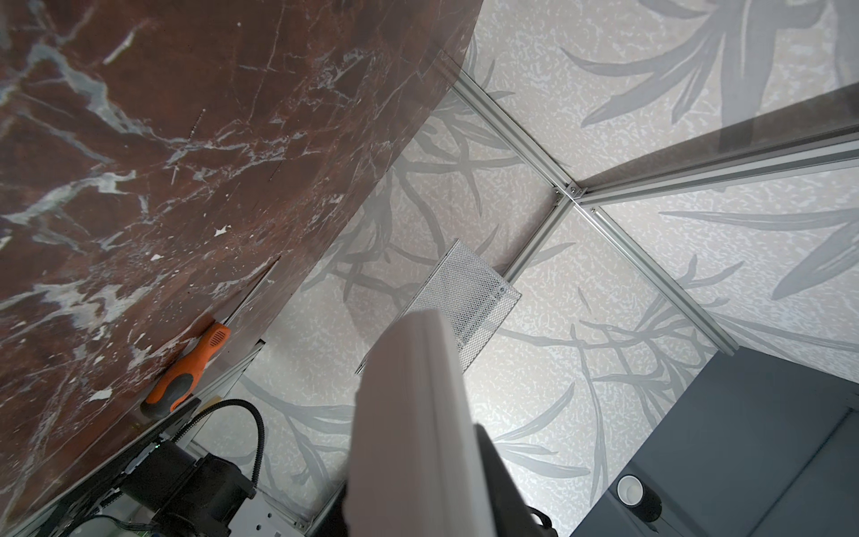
Measured from the fingertips, the orange screwdriver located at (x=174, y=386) is 0.343 m away.
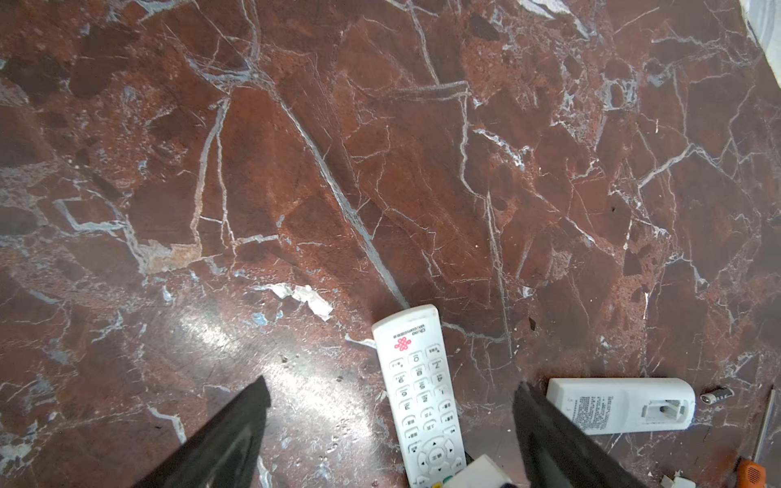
Measured from the fingertips, the remote control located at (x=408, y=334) is 0.107 m away.
